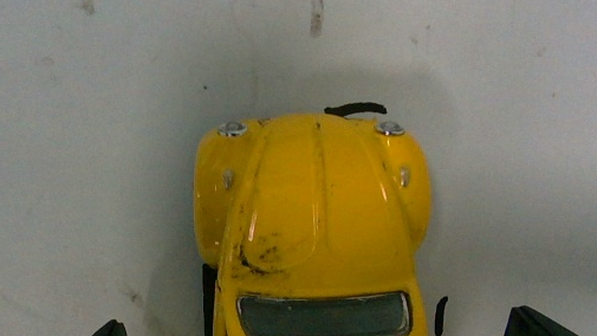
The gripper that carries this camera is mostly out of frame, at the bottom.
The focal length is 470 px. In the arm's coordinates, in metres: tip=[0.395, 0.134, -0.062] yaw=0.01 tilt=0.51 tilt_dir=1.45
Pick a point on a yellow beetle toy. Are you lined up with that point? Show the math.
Yellow beetle toy: at (315, 285)
Spot straight below the gripper: (296, 324)
Gap right in the image ≈ 0.000 m
Gap up in the image ≈ 0.011 m
Image right, in the arm's axes = (cos(yaw), sin(yaw)) = (cos(0.01), sin(0.01)) = (1.000, 0.010)
Image up, in the arm's axes = (-sin(yaw), cos(yaw)) = (-0.010, 1.000)
Move = gap right × image right + gap up × image up = 0.000 × (1.000, 0.010) + 0.011 × (-0.010, 1.000) = (0.000, 0.011) m
Target = tip + move = (0.395, 0.134) + (0.000, 0.011) = (0.395, 0.145) m
Distance to move = √(0.000² + 0.011²) = 0.011 m
Lined up (within 0.02 m)? 0.011 < 0.02, so yes
